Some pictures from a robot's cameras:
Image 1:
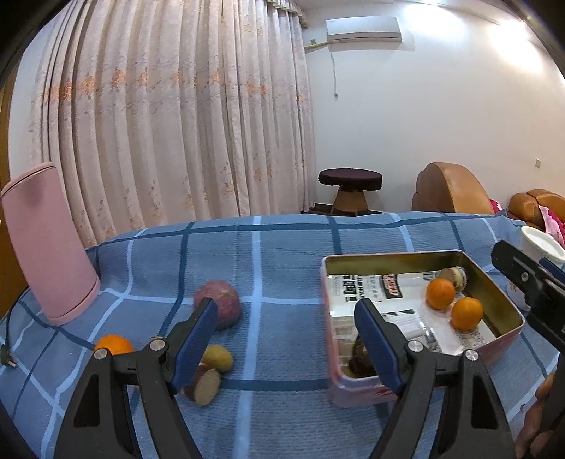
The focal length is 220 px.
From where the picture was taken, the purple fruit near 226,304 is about 19cm away.
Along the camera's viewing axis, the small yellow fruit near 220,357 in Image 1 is 16cm out.
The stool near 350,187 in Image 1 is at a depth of 192cm.
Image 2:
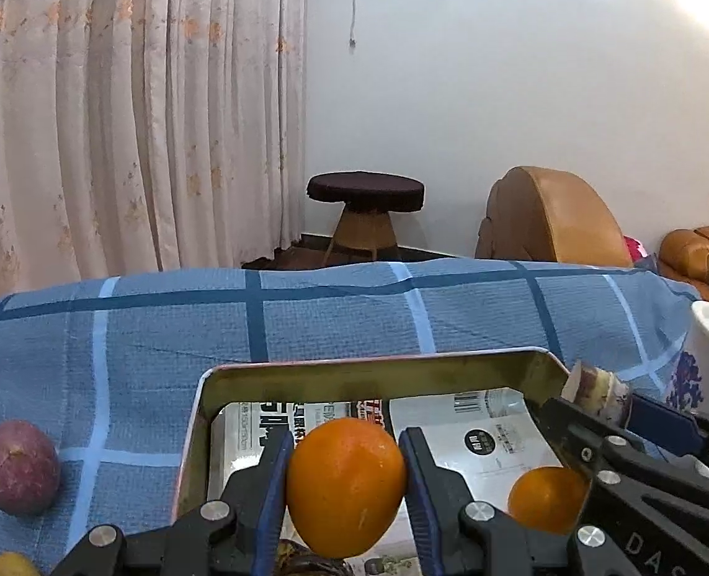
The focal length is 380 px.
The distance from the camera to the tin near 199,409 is 16cm.
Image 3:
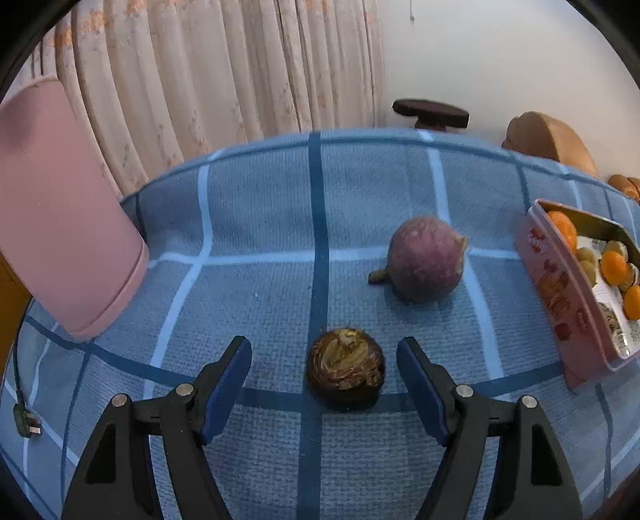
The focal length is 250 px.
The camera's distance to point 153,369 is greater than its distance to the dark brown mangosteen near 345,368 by 2cm.
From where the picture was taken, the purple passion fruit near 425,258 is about 12cm away.
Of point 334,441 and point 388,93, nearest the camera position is point 334,441.
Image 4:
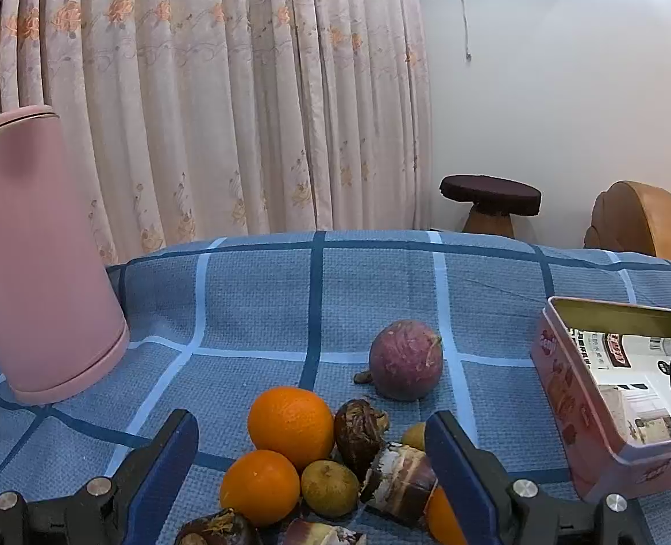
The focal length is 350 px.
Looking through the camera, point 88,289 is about 24cm away.
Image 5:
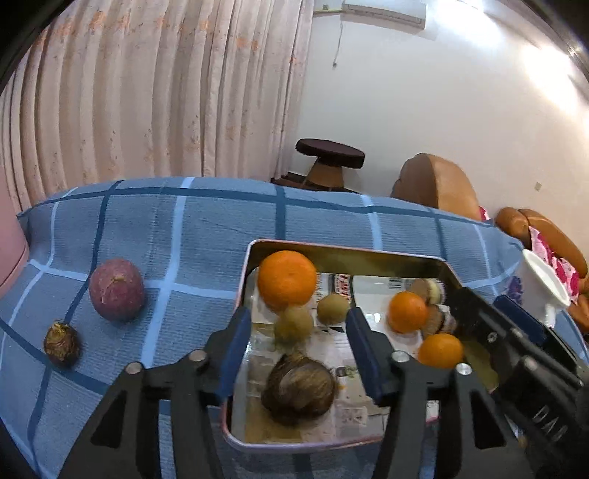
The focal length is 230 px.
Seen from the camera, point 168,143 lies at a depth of 97cm.
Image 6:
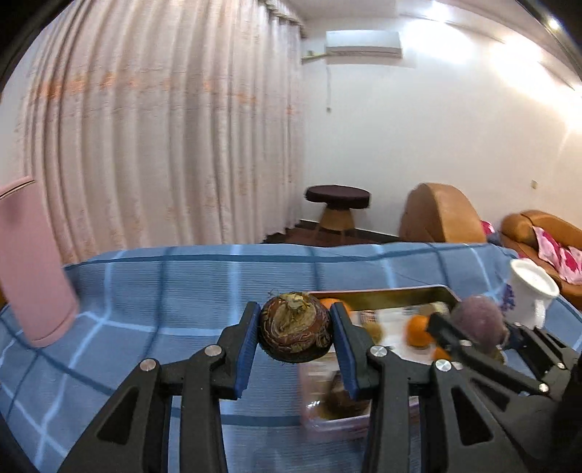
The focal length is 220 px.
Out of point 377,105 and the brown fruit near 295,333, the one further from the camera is point 377,105.
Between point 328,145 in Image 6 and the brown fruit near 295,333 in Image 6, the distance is 253cm.
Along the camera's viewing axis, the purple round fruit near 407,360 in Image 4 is 19cm out.
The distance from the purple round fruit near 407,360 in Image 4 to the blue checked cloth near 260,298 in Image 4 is 15cm.
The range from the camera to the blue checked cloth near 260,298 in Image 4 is 29cm.
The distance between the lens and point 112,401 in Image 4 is 21cm.
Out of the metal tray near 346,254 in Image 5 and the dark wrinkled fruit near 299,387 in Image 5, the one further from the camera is the metal tray.
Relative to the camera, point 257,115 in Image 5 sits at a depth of 159cm.
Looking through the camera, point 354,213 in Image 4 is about 177cm away.
